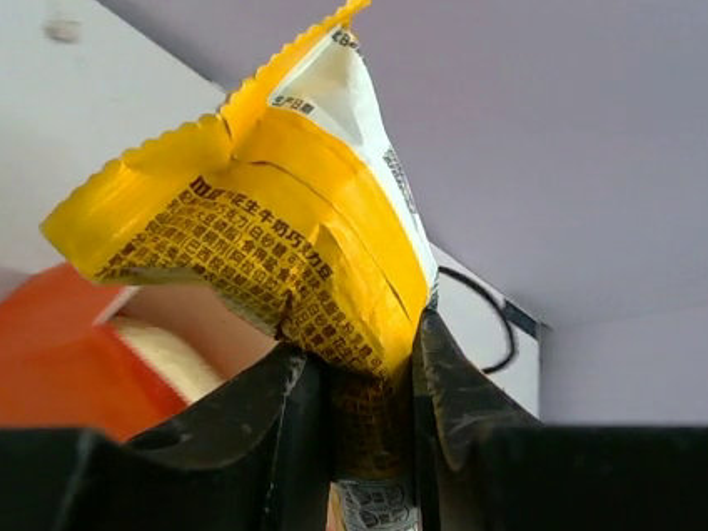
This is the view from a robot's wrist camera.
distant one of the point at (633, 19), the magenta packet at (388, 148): not in this picture
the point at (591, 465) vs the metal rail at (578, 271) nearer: can't see any metal rail
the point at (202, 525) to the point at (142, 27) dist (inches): 26.4
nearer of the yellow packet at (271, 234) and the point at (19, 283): yellow packet at (271, 234)
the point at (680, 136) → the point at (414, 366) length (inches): 25.8
